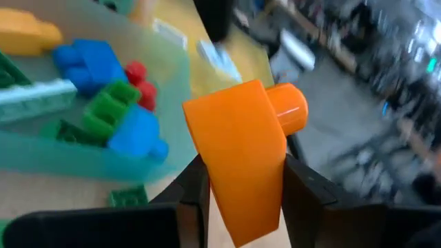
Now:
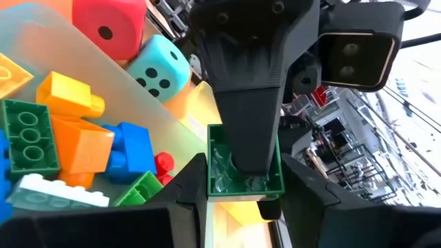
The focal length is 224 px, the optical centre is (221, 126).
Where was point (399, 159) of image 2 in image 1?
out of view
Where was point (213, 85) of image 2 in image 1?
moved
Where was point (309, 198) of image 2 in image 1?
on the gripper
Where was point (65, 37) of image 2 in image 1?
out of view
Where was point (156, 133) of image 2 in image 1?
[121, 46]
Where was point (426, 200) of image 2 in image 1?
out of view
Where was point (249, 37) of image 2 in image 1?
out of view
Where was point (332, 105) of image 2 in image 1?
out of view
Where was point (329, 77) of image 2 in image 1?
moved
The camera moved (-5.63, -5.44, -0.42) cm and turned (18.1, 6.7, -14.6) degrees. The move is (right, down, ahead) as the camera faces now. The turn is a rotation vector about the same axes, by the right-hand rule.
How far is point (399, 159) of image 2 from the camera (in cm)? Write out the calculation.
Match in image 1: out of view, so can't triangulate
Depth by eye ≈ 428.7 cm
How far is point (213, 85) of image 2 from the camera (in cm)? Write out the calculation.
Match in image 1: it moved, so can't triangulate
Depth by eye ≈ 9.6 cm
